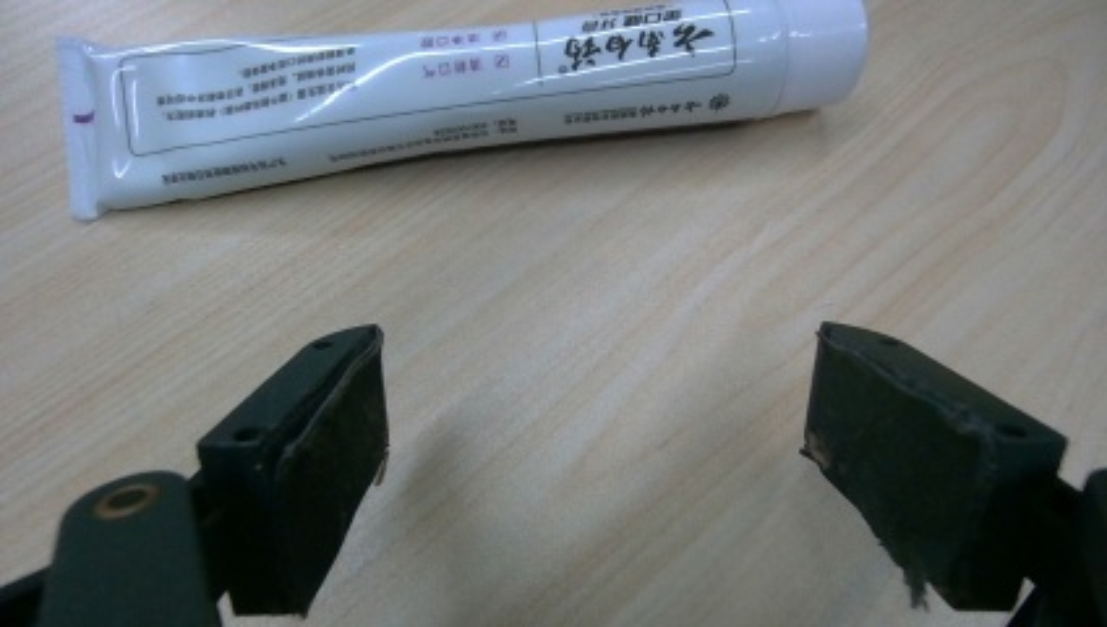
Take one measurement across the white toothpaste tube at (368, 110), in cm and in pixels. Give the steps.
True span ≈ 20.1 cm
Edge pixels: (66, 130), (858, 80)
Span in pixels = √((858 - 66)² + (130 - 80)²) = 794 px
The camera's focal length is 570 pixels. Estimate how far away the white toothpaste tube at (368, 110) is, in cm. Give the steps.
Distance from the camera = focal length · true span / span in pixels = 570 · 20.1 / 794 = 14.4 cm
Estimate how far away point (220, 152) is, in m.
0.14
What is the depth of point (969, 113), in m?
0.15
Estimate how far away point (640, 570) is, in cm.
10.3
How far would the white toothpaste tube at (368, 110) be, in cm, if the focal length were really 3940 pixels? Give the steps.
Distance from the camera = focal length · true span / span in pixels = 3940 · 20.1 / 794 = 99.7 cm
